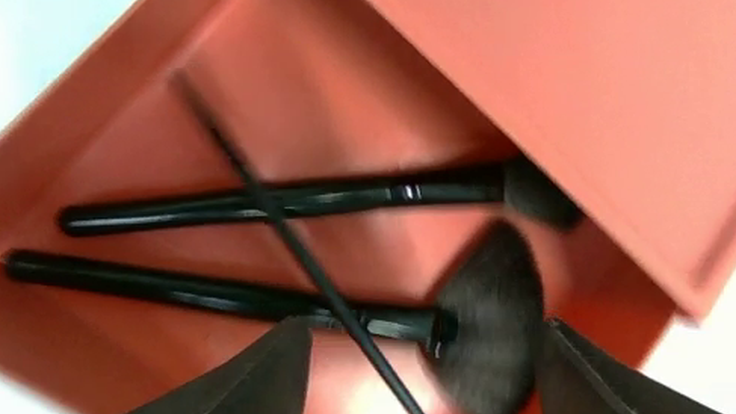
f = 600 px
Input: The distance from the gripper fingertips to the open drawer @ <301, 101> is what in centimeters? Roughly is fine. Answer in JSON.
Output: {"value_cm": 11}
